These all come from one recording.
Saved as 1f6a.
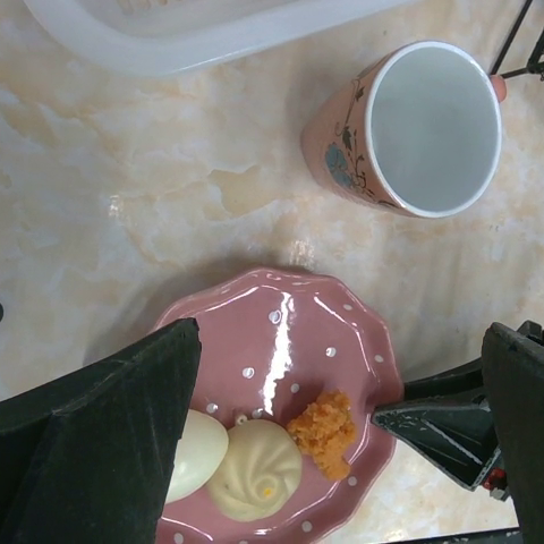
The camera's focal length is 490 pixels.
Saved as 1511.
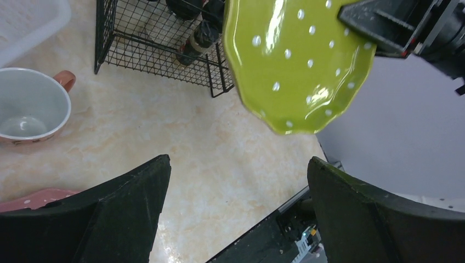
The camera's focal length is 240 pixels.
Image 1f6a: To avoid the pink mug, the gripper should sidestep left.
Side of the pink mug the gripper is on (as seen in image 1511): right
